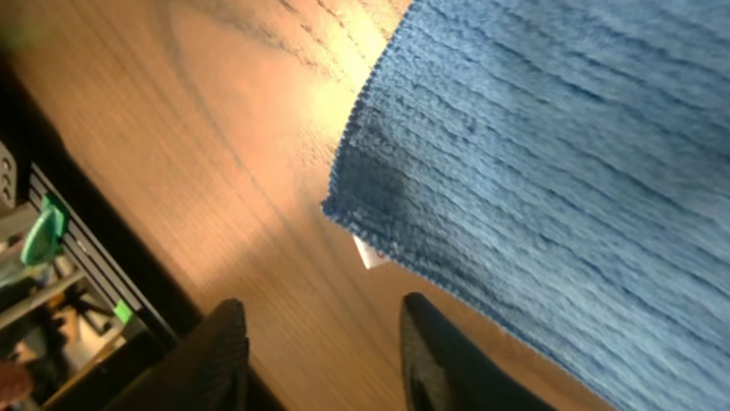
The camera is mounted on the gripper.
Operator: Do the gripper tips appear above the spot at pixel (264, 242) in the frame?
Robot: no
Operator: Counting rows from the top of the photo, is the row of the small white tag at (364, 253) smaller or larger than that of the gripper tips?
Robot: smaller
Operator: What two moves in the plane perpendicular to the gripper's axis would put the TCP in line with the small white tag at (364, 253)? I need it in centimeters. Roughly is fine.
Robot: right by 2; down by 3
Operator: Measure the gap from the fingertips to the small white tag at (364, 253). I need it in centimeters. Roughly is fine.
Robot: 8
